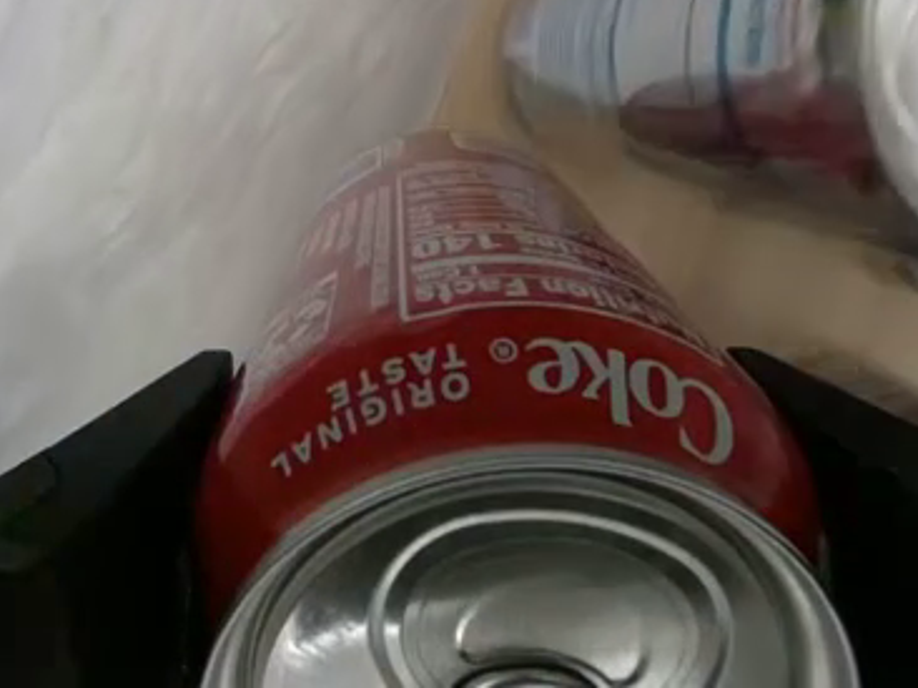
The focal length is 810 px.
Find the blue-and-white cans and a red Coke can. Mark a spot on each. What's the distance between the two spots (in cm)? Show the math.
Blue-and-white cans: at (879, 11), depth ≈ 8.6 cm
Red Coke can: at (515, 387), depth ≈ 6.8 cm
Difference in the image plane ≈ 5.6 cm
Depth difference = 8.6 − 6.8 = 1.8 cm
Distance = √(difference in the image plane² + depth difference²) = √(5.6² + 1.8²) = 5.9 cm
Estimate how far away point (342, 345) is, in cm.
7.6
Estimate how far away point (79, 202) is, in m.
0.347
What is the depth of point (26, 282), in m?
0.350
